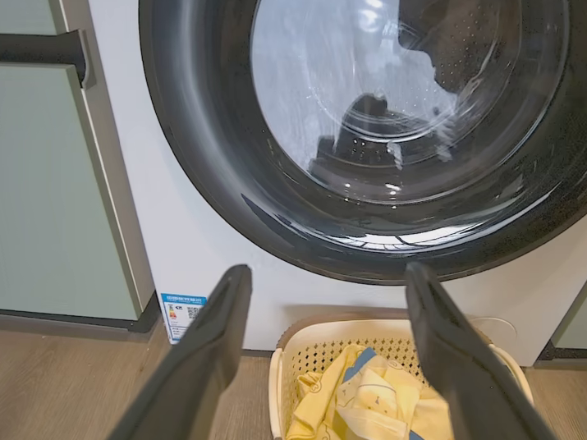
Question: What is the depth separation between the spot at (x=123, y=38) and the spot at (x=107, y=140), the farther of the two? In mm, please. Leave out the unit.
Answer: 76

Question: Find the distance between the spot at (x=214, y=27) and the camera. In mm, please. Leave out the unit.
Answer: 355

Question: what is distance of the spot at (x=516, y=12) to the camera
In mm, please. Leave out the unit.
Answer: 341

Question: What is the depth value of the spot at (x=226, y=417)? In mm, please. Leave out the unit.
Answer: 594

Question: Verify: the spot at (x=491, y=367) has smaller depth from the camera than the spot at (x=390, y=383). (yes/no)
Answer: Yes

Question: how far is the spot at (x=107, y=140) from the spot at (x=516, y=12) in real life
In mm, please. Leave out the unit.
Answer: 443

